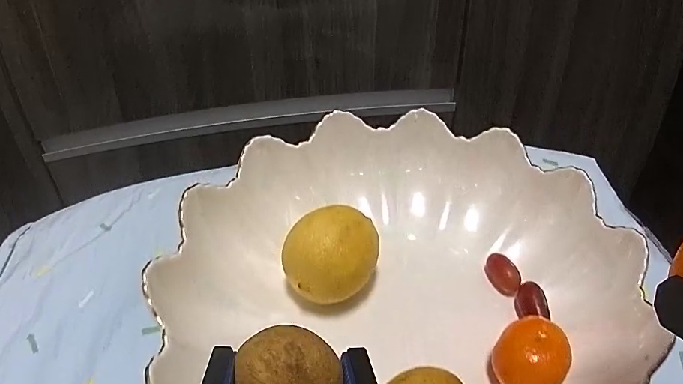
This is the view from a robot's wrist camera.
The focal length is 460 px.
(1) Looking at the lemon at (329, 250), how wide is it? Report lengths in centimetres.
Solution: 5.9 cm.
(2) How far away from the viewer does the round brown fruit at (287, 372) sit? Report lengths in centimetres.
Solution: 10.6 cm.
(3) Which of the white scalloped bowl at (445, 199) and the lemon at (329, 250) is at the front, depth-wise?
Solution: The lemon.
